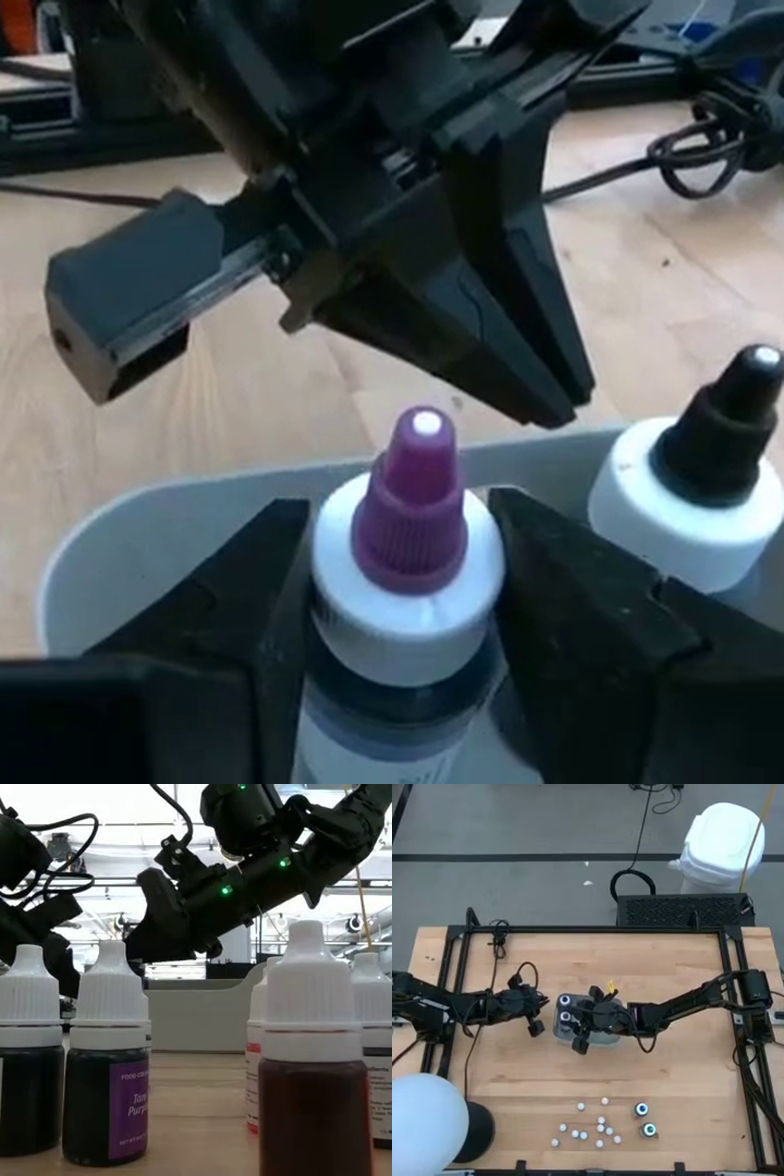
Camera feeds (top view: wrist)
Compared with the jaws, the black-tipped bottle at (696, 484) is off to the right.
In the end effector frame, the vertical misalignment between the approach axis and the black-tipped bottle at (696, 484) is 0.5 centimeters up.
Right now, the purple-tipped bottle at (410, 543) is 2.1 centimeters from the gripper tips.
